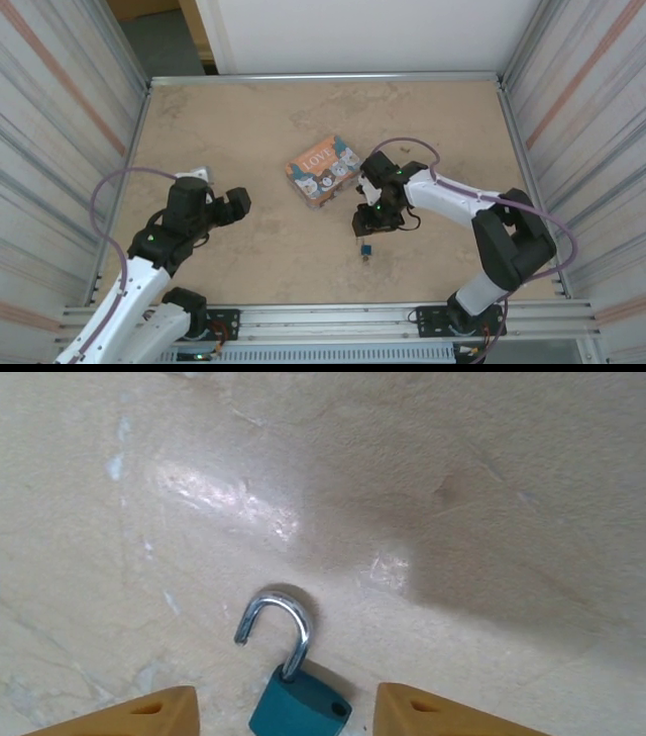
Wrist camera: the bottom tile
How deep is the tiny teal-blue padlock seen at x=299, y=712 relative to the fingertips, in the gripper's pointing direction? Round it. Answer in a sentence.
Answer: The remaining forward travel before the fingers are even with the tiny teal-blue padlock seen at x=299, y=712 is 0.02 m.
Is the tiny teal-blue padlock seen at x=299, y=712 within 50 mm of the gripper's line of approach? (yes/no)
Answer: yes
